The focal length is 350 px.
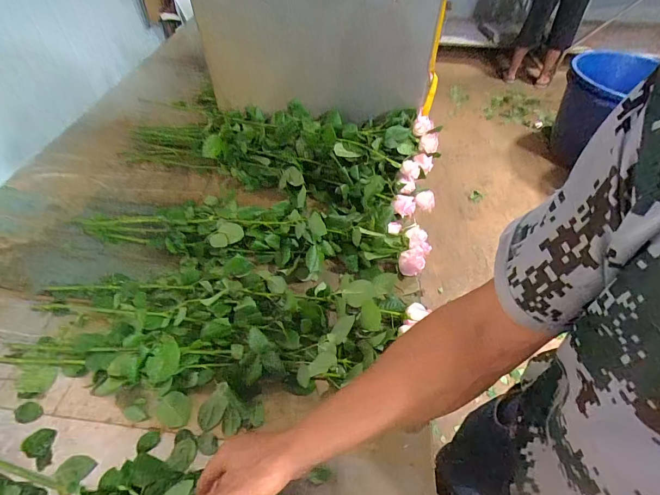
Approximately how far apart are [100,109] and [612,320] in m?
1.22

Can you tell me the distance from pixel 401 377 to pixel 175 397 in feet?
1.16

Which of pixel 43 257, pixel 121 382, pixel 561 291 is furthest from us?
pixel 43 257

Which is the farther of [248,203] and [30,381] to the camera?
[248,203]

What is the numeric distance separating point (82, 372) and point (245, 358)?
0.827 ft

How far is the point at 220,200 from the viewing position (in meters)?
0.81

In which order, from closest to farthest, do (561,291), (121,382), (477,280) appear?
(561,291)
(121,382)
(477,280)

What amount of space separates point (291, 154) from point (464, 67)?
86.29 inches

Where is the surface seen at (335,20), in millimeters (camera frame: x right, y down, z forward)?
(12, -494, 762)

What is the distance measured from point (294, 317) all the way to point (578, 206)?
0.42 meters

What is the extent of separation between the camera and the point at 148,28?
1.35 meters

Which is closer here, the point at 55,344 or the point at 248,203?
the point at 55,344

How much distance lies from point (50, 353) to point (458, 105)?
2.51m

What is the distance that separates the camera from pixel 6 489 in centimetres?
43.7

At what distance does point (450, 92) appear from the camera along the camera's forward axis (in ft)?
7.68

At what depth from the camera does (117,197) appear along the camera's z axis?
0.79 metres

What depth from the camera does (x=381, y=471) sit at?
0.47 metres

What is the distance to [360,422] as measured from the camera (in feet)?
1.18

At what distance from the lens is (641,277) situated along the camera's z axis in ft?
0.67

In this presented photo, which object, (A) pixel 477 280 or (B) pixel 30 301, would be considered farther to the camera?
(A) pixel 477 280

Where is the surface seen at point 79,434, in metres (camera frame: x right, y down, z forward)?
(-0.349, 0.261, 0.487)

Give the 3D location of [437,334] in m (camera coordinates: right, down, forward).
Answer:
(0.108, 0.088, 0.352)

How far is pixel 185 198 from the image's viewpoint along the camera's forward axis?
803 millimetres
